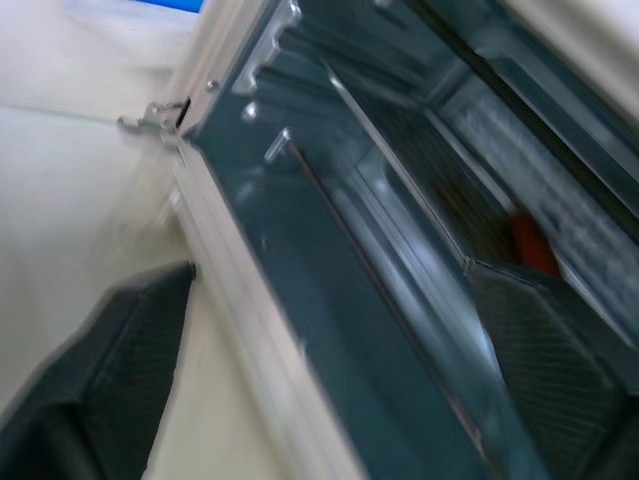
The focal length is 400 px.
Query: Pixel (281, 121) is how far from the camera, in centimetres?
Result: Somewhere near 26.6 centimetres.
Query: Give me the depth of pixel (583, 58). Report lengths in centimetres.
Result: Somewhere near 10.7 centimetres.
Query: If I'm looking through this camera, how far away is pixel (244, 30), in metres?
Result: Depth: 0.198 metres.
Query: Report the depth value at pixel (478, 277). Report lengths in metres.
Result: Pixel (478, 277) sits about 0.096 metres away.
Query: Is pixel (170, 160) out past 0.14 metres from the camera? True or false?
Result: true
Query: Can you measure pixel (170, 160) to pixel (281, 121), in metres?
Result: 0.081 metres or so.
